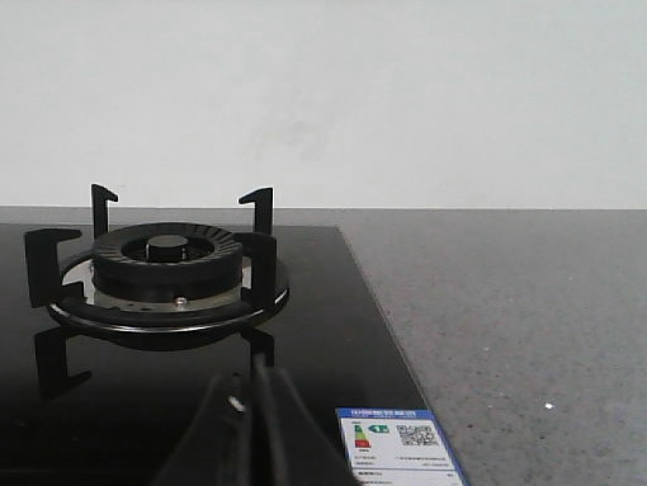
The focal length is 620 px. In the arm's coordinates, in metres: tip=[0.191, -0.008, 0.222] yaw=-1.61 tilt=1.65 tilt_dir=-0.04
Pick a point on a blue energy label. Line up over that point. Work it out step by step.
Blue energy label: pixel (401, 448)
Spot straight below the gripper: below the picture
Gap right in the picture ≈ 0.063 m
Gap up in the picture ≈ 0.135 m
Picture right, in the arm's axes = (cos(yaw), sin(yaw)) = (cos(-1.61), sin(-1.61)) = (-0.039, -0.999)
Picture up, in the arm's axes = (-sin(yaw), cos(yaw)) = (0.999, -0.039)
Move = gap right × picture right + gap up × picture up = 0.063 × (-0.039, -0.999) + 0.135 × (0.999, -0.039) = (0.132, -0.068) m
New position = tip + move = (0.191, -0.008) + (0.132, -0.068) = (0.323, -0.076) m
Distance to move = √(0.132² + (-0.068)²) = 0.148 m
Lined up to begin with (within 0.02 m)? 0.148 ≥ 0.02, so no
